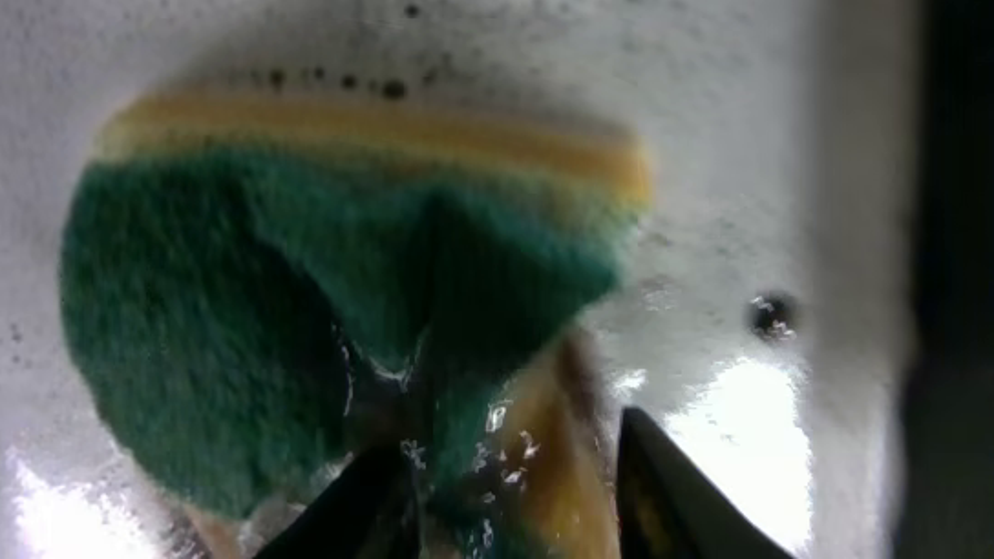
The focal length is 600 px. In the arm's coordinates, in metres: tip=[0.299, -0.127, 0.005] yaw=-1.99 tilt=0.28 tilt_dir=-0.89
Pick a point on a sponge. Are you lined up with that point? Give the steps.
Sponge: pixel (302, 304)
Going straight down, the gripper lands at: (518, 441)
Gap right in the image ≈ -0.030 m
Gap up in the image ≈ 0.026 m
Image right, in the arm's axes = (cos(yaw), sin(yaw)) = (cos(-1.99), sin(-1.99)) = (-0.407, -0.913)
Image up, in the arm's axes = (-sin(yaw), cos(yaw)) = (0.913, -0.407)
Move = gap right × image right + gap up × image up = -0.030 × (-0.407, -0.913) + 0.026 × (0.913, -0.407) = (0.036, 0.017) m
New position = tip + move = (0.299, -0.127) + (0.036, 0.017) = (0.335, -0.110) m
Distance to move = √(0.036² + 0.017²) = 0.040 m
Lined up (within 0.02 m)? 0.040 ≥ 0.02, so no
